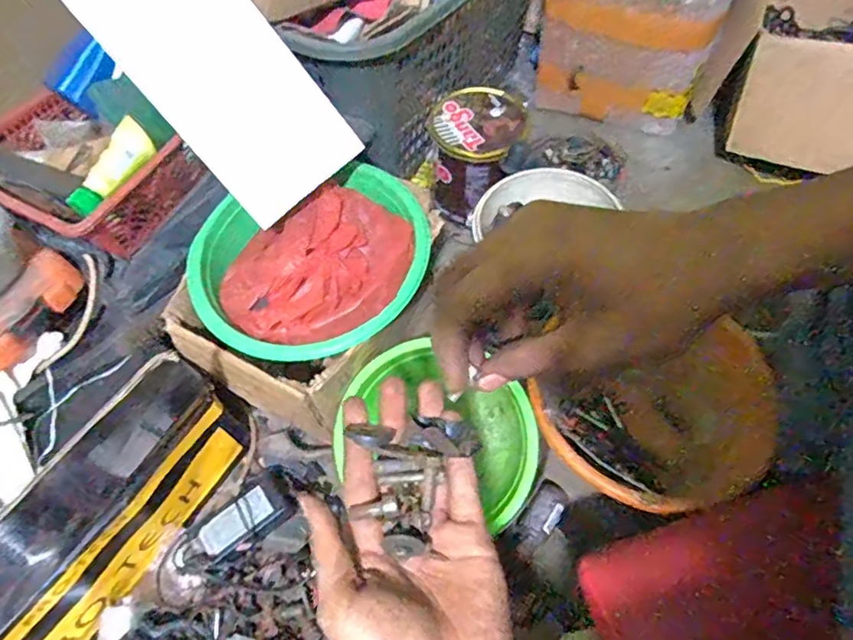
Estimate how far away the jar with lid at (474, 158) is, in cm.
89.6
